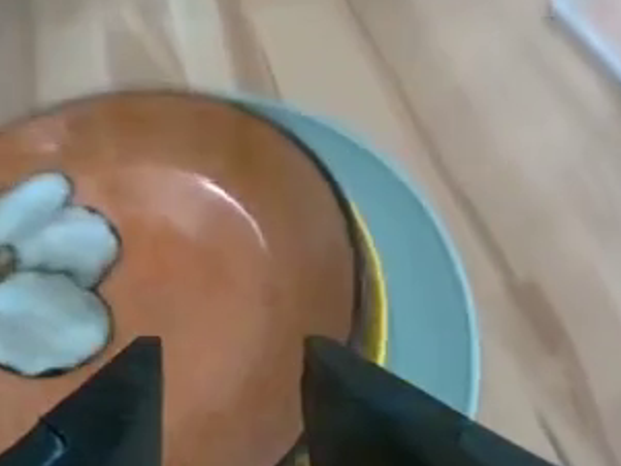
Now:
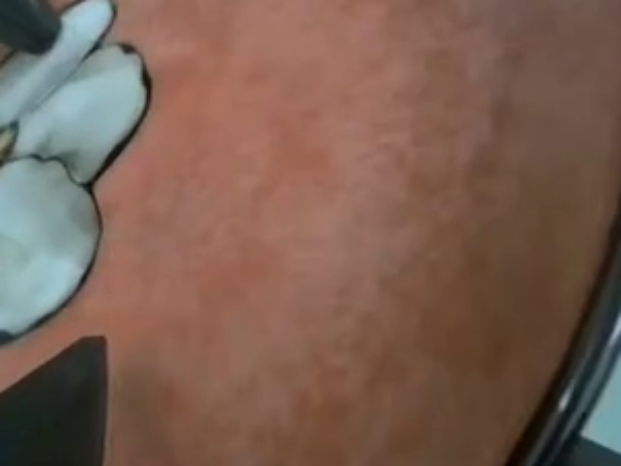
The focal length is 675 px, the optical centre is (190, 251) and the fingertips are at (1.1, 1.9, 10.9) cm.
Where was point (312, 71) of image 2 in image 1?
[219, 239]
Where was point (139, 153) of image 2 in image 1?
[123, 273]
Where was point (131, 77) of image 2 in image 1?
[101, 227]
